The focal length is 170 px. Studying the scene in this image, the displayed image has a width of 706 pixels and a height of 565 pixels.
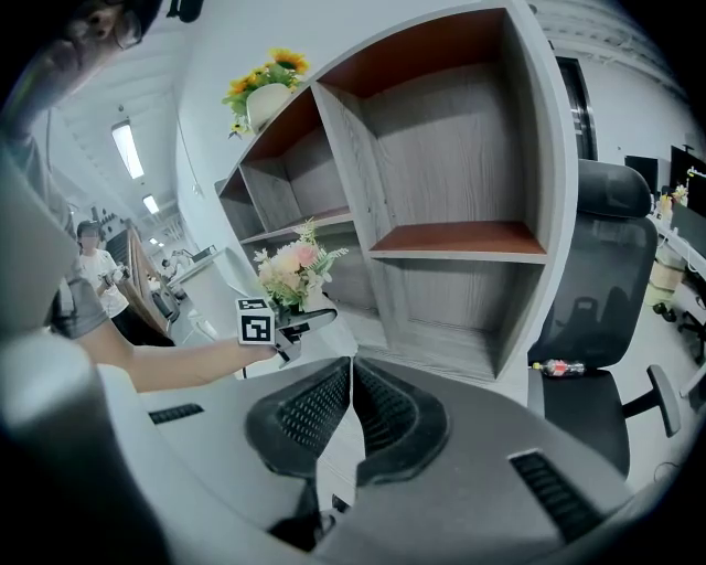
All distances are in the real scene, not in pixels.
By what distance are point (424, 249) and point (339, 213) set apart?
15.8cm

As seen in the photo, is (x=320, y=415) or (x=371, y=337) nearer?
(x=320, y=415)

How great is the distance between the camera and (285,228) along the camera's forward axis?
1.192ft

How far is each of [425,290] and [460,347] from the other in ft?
0.51

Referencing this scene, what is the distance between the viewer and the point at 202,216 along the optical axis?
1.32m

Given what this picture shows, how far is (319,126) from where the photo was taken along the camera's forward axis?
293 mm

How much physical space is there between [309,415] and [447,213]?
13.13 inches

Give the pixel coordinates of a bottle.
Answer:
(560, 366)

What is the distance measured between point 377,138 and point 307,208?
0.28 m

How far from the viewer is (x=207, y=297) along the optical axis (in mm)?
923

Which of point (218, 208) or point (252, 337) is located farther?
point (218, 208)

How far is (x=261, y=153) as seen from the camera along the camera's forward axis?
33.0 centimetres

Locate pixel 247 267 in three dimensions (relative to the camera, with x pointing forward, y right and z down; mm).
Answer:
(1157, -815, -81)

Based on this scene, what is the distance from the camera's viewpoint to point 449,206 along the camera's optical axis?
0.850 ft

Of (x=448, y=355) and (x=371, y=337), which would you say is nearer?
(x=448, y=355)

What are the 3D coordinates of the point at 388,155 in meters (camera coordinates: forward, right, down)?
(0.263, 0.065, -0.227)

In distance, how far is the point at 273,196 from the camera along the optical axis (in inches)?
16.48

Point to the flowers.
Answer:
(292, 269)

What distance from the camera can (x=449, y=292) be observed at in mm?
343
